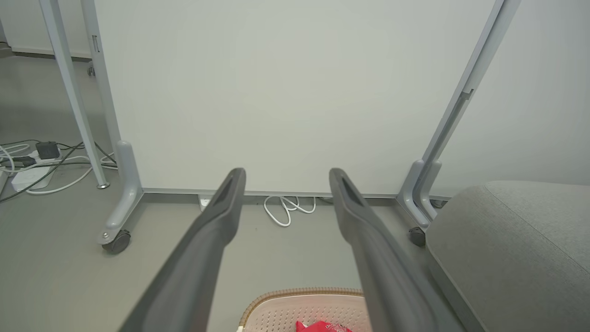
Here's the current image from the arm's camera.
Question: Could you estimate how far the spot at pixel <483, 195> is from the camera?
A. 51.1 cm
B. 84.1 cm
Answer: A

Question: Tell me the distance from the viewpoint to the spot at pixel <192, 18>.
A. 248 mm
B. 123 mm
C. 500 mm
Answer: C

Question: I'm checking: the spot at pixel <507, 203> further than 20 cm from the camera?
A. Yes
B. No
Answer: A

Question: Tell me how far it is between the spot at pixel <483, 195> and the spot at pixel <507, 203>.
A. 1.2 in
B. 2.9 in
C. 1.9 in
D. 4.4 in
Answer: C

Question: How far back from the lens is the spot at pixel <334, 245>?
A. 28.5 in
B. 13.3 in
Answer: A

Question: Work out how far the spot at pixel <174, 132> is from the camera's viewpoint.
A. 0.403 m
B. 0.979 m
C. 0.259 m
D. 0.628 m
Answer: D

